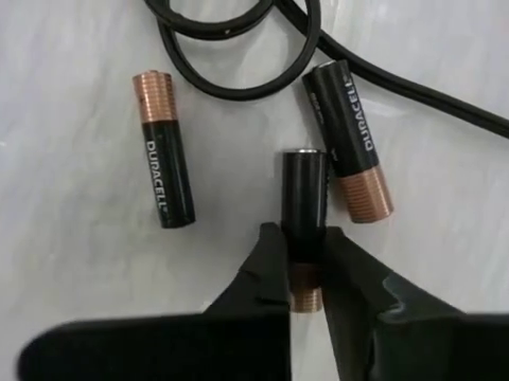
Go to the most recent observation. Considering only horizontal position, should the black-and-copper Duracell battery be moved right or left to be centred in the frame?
right
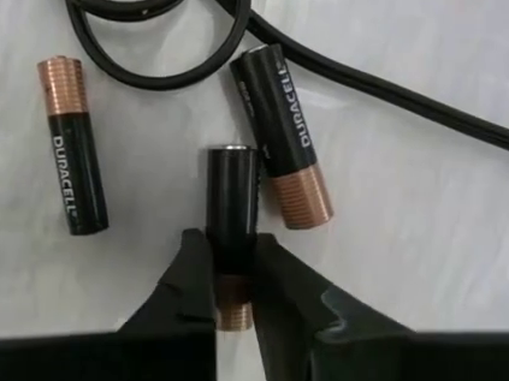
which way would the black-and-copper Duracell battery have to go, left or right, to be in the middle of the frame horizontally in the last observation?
right
